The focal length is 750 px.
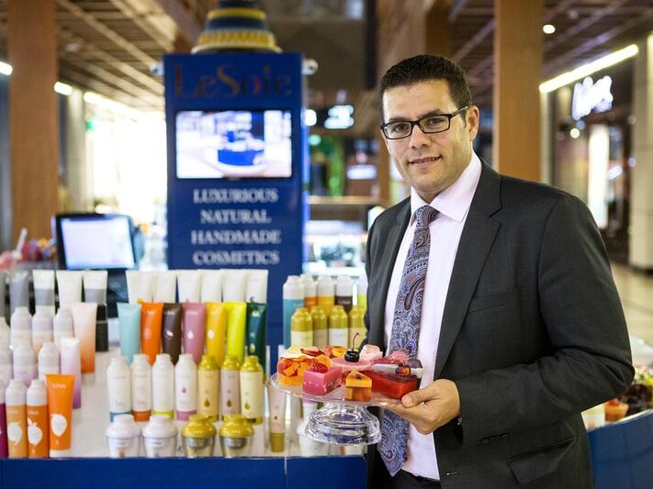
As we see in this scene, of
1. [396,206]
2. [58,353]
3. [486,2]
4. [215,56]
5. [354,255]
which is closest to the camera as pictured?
[396,206]

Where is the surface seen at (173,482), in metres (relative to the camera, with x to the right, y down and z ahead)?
(-0.45, 0.69, 2.18)

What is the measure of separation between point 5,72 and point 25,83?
8.46 m

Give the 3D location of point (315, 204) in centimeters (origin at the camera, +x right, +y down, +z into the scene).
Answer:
(-23, -83, 1535)

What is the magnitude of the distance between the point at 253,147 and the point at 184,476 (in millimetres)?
2914

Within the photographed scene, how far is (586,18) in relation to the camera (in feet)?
38.9

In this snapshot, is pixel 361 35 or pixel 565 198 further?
pixel 361 35

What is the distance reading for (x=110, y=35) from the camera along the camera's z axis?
1331cm

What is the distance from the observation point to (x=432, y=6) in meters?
11.1

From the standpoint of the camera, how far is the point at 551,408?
57.8 inches

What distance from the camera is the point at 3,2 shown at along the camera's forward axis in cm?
1073

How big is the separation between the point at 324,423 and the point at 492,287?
1.76 ft

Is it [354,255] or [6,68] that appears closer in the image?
[354,255]

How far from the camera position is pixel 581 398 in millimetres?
1476

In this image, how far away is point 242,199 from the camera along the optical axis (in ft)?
15.9

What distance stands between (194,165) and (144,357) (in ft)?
8.63

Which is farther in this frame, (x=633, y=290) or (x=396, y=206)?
(x=633, y=290)

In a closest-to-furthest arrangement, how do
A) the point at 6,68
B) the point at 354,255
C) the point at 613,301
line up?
the point at 613,301, the point at 354,255, the point at 6,68

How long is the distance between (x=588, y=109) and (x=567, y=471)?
1607 cm

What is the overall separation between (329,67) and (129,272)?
894 centimetres

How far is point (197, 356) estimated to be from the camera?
2.44m

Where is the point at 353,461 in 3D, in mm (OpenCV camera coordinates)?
(78, 635, 2189)

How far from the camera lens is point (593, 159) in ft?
55.7
